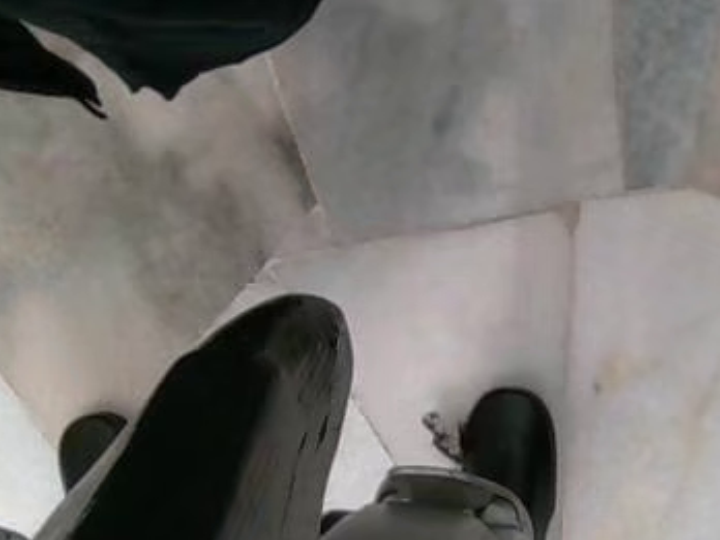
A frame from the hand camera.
Q1. How much distance lies between the spot at pixel x=255, y=135 and the marble floor near x=485, y=108, point to point? Use inches. Answer in a sentence.
A1. The distance separating the spot at pixel x=255, y=135 and the marble floor near x=485, y=108 is roughly 6.9 in.

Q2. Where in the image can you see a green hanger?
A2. The camera can't see the green hanger from here.

